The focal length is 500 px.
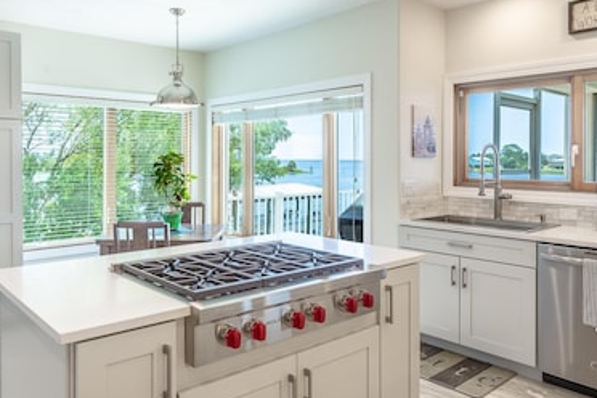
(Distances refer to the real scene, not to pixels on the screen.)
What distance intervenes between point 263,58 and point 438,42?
1.76m

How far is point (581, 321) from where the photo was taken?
3053mm

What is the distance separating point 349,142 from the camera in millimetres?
4465

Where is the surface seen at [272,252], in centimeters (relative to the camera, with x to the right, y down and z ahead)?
(-13, 26, 245)

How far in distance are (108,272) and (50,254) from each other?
3.26m

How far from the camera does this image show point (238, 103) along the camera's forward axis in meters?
5.37

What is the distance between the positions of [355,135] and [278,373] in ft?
9.19

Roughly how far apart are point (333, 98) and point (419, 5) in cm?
103

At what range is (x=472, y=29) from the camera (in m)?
4.06

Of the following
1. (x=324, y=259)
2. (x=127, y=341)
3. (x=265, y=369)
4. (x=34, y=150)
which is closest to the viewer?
(x=127, y=341)

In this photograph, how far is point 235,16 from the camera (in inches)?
171

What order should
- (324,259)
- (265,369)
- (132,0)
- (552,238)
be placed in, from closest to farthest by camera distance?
(265,369)
(324,259)
(552,238)
(132,0)

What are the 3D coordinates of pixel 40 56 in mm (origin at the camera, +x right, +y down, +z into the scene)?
(-2482, -1368, 4653)

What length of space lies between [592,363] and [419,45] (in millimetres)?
2497

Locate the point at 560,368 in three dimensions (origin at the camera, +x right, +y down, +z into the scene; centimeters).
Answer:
(160, 103, 317)

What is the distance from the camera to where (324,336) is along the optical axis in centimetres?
209

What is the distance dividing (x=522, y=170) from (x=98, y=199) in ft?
13.5

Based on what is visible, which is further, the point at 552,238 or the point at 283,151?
the point at 283,151

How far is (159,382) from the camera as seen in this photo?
5.23ft

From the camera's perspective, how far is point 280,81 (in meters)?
4.83

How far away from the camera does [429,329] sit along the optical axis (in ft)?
12.6

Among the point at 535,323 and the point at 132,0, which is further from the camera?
the point at 132,0
